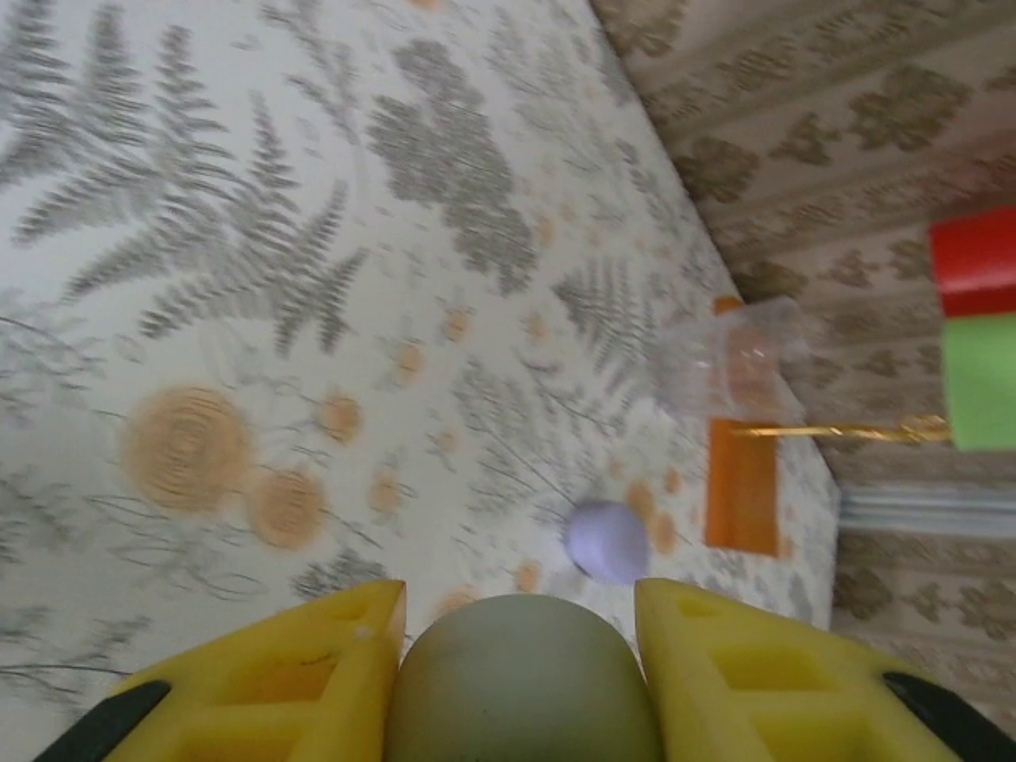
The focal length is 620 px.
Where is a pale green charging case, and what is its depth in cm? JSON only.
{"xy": [519, 691], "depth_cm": 7.4}
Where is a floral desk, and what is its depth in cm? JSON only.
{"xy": [240, 238], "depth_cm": 21.7}
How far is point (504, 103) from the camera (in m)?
0.337
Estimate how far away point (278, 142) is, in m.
0.231
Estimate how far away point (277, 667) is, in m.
0.069
